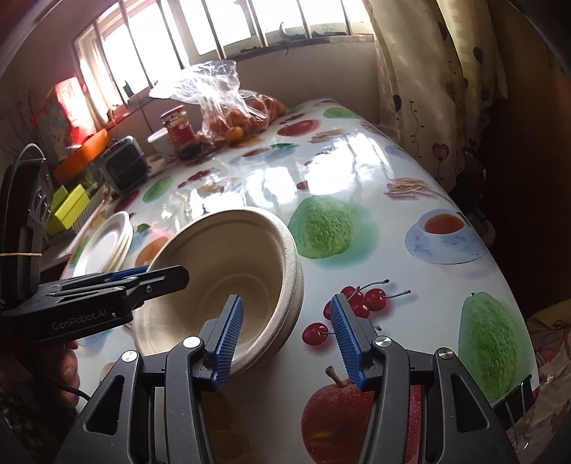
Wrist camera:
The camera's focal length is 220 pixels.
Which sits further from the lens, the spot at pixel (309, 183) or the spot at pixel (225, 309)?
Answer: the spot at pixel (309, 183)
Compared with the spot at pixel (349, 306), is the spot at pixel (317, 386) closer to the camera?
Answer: no
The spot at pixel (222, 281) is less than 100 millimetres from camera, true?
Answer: no
